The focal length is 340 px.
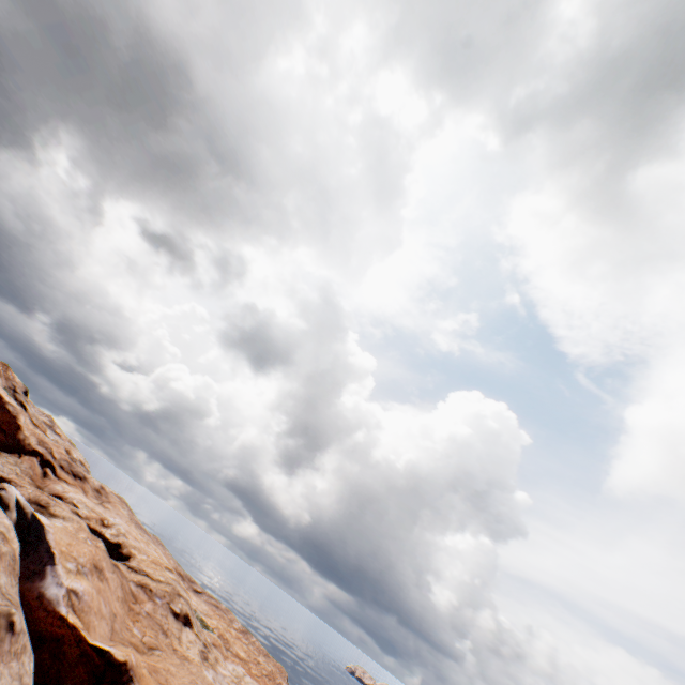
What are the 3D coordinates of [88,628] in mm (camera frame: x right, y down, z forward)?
(-15052, 16954, 20281)

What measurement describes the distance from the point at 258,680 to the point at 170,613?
22041 millimetres

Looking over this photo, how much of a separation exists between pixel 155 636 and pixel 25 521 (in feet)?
44.6

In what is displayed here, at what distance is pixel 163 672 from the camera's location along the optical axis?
23.2m

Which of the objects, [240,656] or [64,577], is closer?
[64,577]

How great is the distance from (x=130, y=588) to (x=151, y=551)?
64.8ft

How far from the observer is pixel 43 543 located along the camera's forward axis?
2189cm

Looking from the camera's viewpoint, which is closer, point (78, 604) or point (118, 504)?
point (78, 604)

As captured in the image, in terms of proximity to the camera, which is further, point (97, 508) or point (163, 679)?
point (97, 508)

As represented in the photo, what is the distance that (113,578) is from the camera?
26156 mm

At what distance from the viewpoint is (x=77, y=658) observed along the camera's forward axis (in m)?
18.6

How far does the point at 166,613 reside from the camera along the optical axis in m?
29.5

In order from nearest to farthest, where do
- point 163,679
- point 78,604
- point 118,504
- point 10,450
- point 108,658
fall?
point 108,658 → point 78,604 → point 163,679 → point 10,450 → point 118,504

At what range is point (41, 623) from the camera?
740 inches

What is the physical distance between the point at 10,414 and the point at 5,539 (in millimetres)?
27402

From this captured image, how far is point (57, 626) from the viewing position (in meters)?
18.7

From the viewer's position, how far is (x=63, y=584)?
67.6 ft

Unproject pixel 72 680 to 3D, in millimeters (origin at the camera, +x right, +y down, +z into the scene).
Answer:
(-14548, 18178, 18438)

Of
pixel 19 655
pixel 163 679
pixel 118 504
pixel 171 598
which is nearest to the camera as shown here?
pixel 19 655

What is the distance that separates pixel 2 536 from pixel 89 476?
112 ft

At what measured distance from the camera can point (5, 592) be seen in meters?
16.4

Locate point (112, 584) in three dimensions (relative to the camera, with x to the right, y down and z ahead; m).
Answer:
(-17.21, 18.17, 25.67)

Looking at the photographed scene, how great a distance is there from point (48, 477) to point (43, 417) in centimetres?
2001
